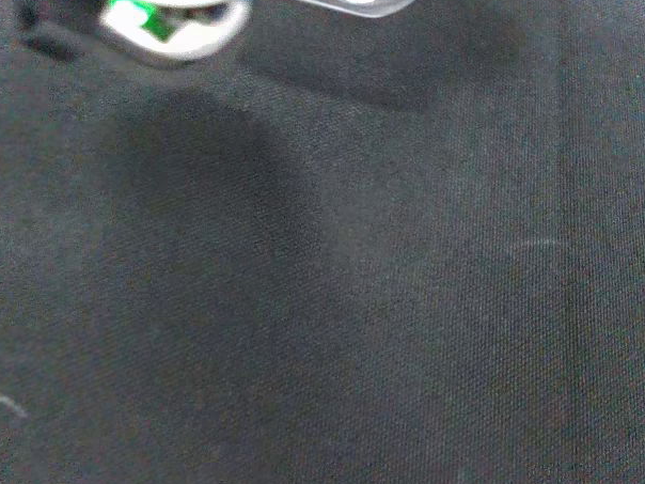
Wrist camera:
Prompt: how far is it point [340, 248] to point [319, 142]
(Unit: cm) Tell me briefly.
Response: About 2.4 centimetres, straight-line.

Prompt: Find the depth of point [285, 262]. (Unit: cm) Answer in a sentence.
Response: The camera is 12.6 centimetres from point [285, 262].

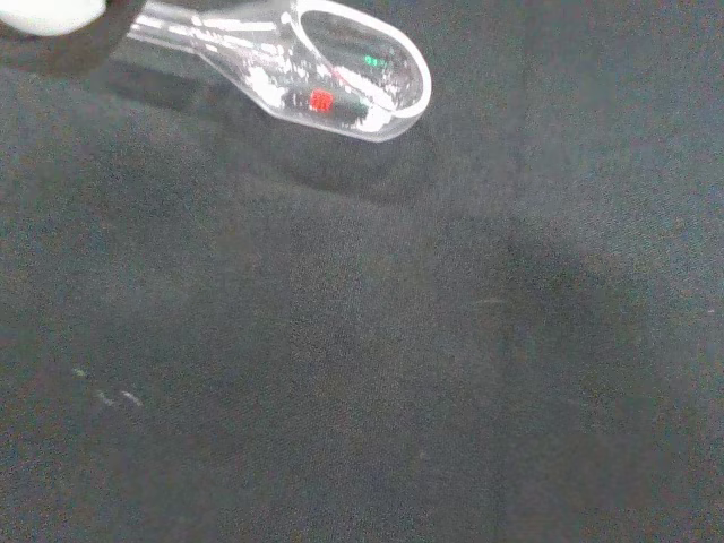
Prompt: how far is it point [91, 369] to point [114, 169]
(Unit: cm) Tell me briefly.
Response: About 6.1 centimetres, straight-line.

Prompt: Find the depth of point [260, 404]. (Unit: cm) Answer in a sentence.
Response: The camera is 18.4 centimetres from point [260, 404].

